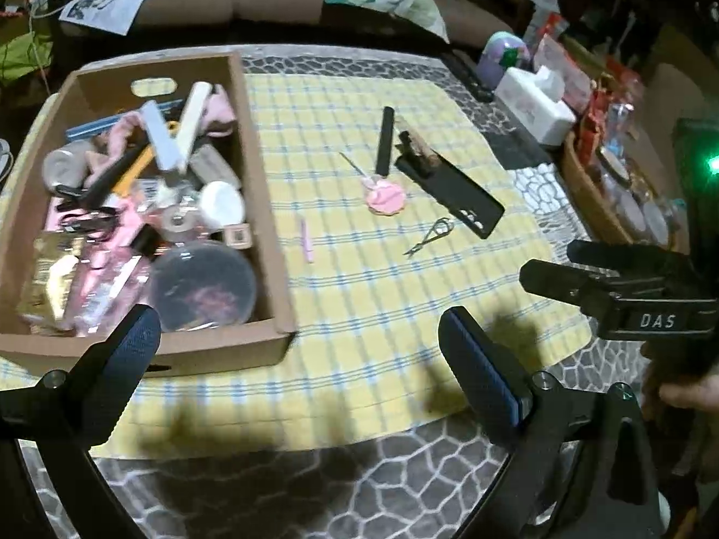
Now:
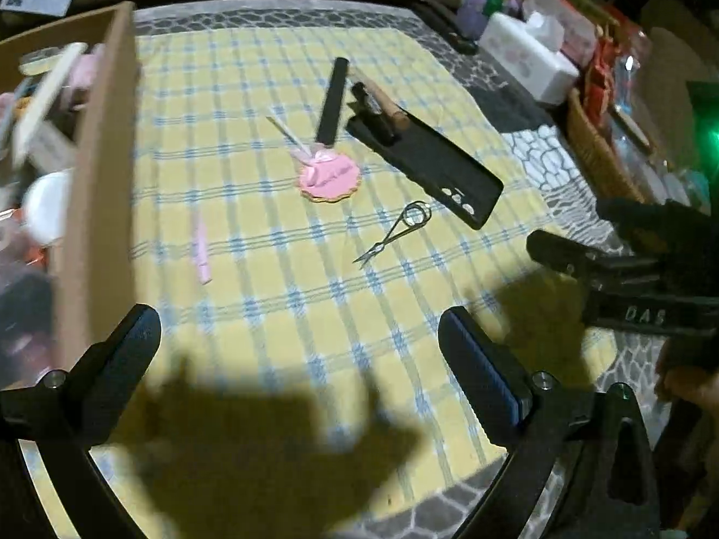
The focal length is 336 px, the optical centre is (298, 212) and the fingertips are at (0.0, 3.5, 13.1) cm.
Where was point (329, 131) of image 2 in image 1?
[384, 166]
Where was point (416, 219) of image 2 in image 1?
[443, 229]
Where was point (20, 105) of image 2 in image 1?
[169, 127]
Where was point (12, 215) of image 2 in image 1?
[193, 206]
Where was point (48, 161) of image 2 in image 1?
[208, 172]
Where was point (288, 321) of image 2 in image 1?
[365, 288]
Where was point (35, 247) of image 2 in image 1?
[207, 230]
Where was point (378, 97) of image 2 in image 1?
[418, 142]
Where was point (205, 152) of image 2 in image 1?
[300, 175]
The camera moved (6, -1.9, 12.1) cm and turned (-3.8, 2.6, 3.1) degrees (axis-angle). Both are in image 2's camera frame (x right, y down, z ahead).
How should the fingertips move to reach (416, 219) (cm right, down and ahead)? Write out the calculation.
Same point in image 1: (443, 229)
Lens distortion: too large to triangulate
Depth ≈ 26.3 cm
Right of the camera ≈ 9.7 cm
Down from the camera ≈ 0.6 cm
Offset = (right, down, depth) - fingertips = (9.7, 0.6, 26.3) - (0.0, 3.5, 13.1) = (9.7, -2.9, 13.2) cm
Between the fingers? no
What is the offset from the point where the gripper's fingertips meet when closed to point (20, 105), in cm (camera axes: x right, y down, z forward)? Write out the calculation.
Same point in image 1: (169, 127)
Lens distortion: too large to triangulate
Depth ≈ 17.8 cm
Right of the camera ≈ -21.0 cm
Down from the camera ≈ -8.0 cm
Offset = (right, down, depth) - fingertips = (-21.0, -8.0, 17.8) - (0.0, 3.5, 13.1) = (-21.0, -11.5, 4.7) cm
Between the fingers? no
